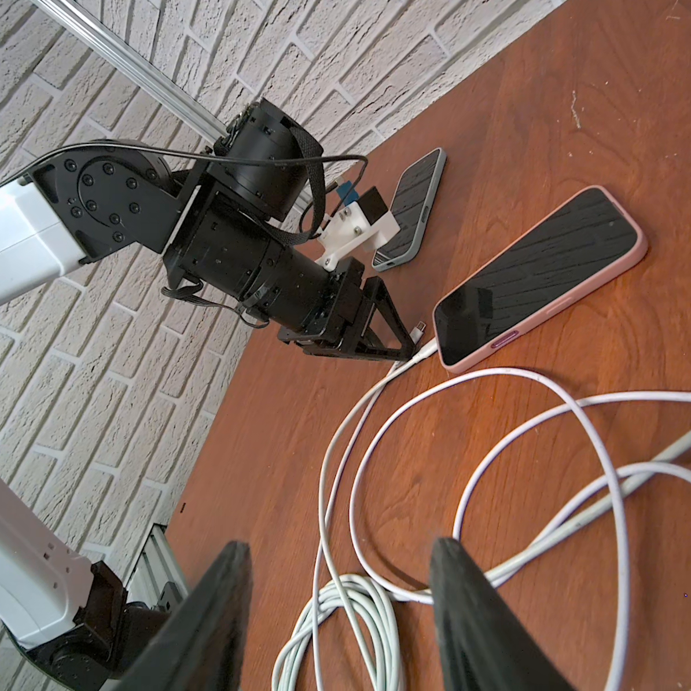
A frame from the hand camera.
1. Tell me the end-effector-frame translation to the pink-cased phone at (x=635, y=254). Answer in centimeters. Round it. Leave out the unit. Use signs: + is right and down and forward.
(+17, -3, +17)
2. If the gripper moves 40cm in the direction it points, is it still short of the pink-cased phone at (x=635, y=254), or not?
No.
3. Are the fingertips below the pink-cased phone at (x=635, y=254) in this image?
Yes.
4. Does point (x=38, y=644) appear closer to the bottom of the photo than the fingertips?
Yes.
